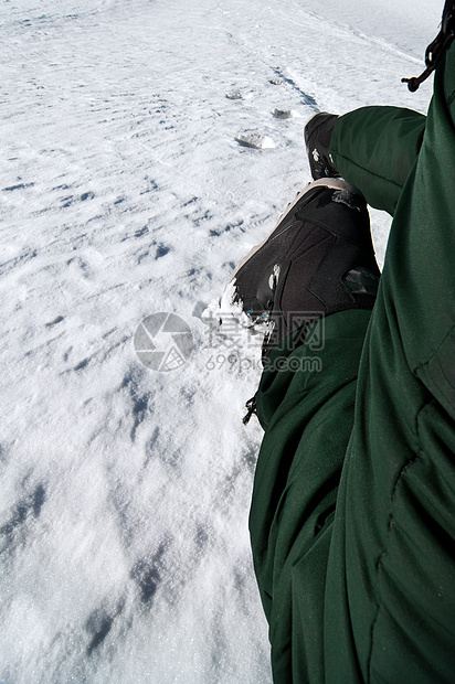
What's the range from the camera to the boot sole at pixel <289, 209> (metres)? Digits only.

0.761

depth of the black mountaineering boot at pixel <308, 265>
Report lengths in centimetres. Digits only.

62.0

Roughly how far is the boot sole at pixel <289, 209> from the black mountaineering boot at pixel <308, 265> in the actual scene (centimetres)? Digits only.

17.8

